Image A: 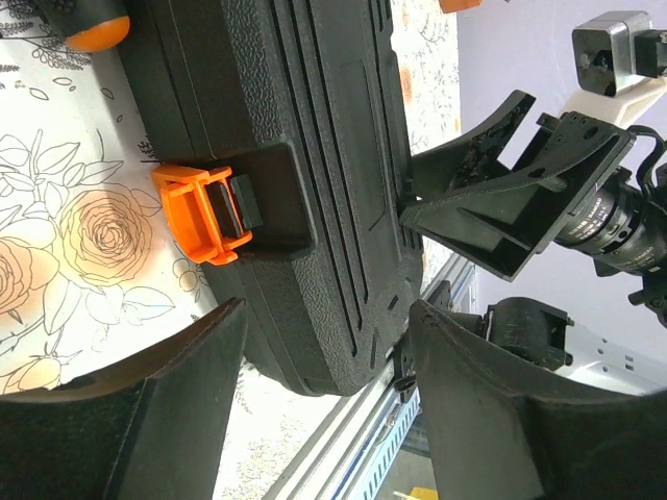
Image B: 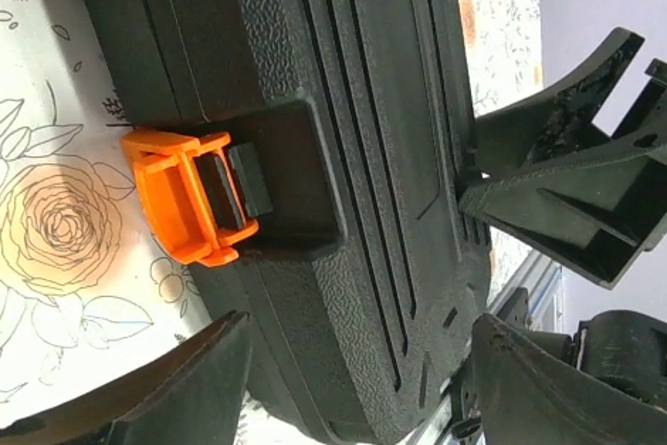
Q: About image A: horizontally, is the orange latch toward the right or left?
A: Left
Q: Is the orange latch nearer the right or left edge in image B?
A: Left
